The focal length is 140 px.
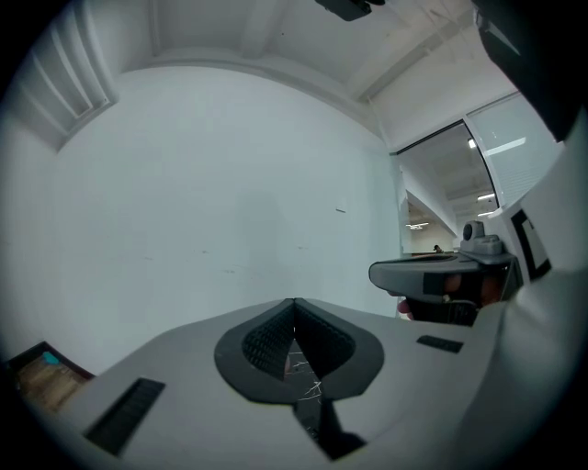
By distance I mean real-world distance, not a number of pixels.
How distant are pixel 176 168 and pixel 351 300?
4.398 ft

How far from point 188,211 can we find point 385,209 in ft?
4.818

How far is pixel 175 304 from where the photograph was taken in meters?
0.500

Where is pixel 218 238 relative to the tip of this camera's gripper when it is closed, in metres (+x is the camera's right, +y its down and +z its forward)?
(-0.365, -0.029, 0.501)

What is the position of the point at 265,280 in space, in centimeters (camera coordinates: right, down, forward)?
(-14.5, 24.3, 68.1)

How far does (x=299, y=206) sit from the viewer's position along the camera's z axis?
790mm

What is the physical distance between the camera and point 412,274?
0.095 meters

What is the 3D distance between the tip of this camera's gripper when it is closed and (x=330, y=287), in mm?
811

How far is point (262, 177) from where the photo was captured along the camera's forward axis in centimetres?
71.4

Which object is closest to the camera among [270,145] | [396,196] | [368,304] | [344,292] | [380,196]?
[270,145]

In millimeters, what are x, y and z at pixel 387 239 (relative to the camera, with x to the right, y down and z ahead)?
(850, 56, 1120)

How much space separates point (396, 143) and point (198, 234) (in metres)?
2.209

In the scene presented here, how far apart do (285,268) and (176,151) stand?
0.864 meters

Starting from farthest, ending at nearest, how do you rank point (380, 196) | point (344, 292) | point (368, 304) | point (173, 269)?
point (380, 196) > point (368, 304) > point (344, 292) > point (173, 269)

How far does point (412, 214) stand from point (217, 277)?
648.3 cm

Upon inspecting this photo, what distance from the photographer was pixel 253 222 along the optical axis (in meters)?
0.680

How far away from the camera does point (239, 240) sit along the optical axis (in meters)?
0.649

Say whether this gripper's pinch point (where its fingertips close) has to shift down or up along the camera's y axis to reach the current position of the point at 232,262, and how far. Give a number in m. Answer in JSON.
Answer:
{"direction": "down", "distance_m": 0.087}

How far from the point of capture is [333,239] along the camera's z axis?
86.4 cm

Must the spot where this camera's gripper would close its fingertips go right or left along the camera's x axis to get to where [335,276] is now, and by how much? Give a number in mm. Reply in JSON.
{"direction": "right", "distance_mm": 266}

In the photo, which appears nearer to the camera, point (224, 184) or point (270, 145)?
point (224, 184)

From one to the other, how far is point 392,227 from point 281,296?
3.906 ft

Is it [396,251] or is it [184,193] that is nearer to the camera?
[184,193]

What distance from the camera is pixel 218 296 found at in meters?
0.587

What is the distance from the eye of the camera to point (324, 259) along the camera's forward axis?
0.830m

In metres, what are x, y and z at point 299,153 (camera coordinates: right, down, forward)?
(0.035, -0.507, 0.815)

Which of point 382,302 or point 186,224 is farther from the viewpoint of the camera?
point 382,302
